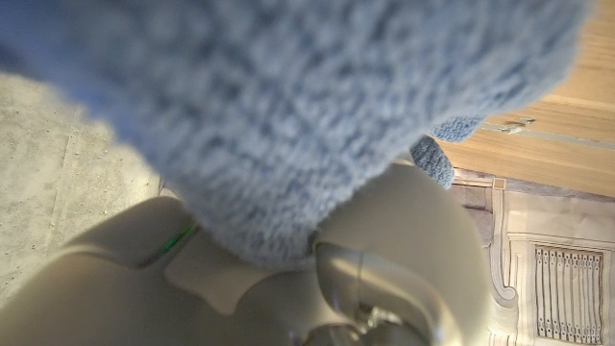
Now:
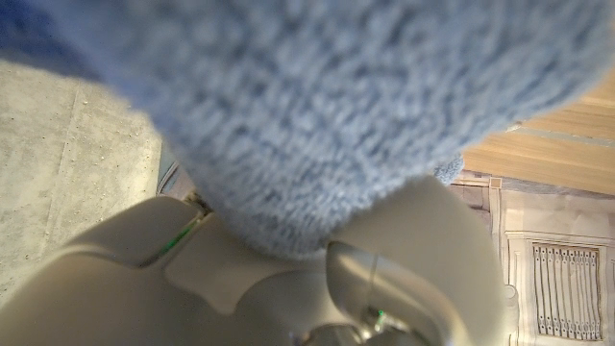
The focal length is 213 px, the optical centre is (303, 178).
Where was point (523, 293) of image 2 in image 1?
[523, 295]
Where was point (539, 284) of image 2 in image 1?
[540, 286]
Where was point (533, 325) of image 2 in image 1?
[532, 327]
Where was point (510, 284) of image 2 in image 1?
[510, 285]
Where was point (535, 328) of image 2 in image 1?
[534, 330]
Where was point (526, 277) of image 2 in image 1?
[526, 279]
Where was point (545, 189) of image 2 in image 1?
[550, 191]
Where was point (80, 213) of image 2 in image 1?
[84, 205]
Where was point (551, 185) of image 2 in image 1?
[556, 188]
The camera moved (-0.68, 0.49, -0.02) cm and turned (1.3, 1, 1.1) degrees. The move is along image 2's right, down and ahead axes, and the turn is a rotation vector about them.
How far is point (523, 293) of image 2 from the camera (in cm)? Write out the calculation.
Match in image 1: (523, 295)
Lens distortion: small, but non-square pixels can throw off triangulation
Depth by eye ≈ 48.6 cm
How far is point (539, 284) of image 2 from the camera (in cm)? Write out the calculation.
Match in image 1: (540, 286)
Lens distortion: small, but non-square pixels can throw off triangulation
Depth by eye ≈ 48.5 cm
